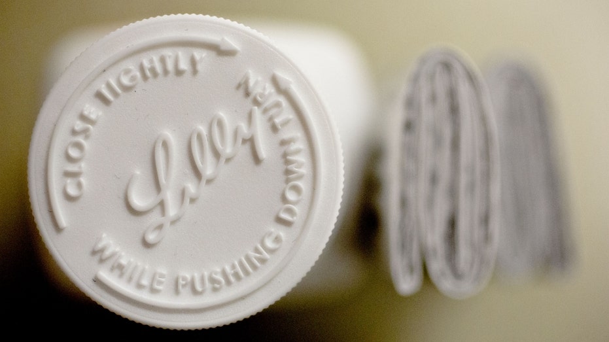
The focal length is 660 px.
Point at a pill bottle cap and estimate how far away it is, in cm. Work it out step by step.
Pixel: (185, 171)
Opposite edges: (88, 48), (282, 294)
Span in pixels = sqrt((282 - 88)^2 + (294 - 48)^2) = 313 px
Real span ≈ 3.8 cm
Depth = focal length * real span / span in pixels = 660 * 3.8 / 313 = 8.0 cm
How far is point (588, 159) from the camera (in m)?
0.11
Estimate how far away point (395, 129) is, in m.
0.10
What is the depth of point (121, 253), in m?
0.08
